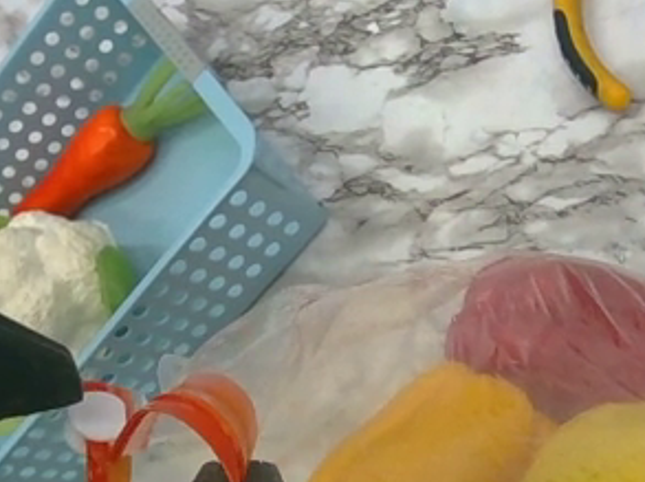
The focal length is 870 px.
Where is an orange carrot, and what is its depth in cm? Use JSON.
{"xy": [108, 150], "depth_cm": 52.0}
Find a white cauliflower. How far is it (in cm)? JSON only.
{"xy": [36, 267], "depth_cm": 46.9}
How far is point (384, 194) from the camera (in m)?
0.44
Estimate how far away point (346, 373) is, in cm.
43.3
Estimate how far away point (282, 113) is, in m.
0.49
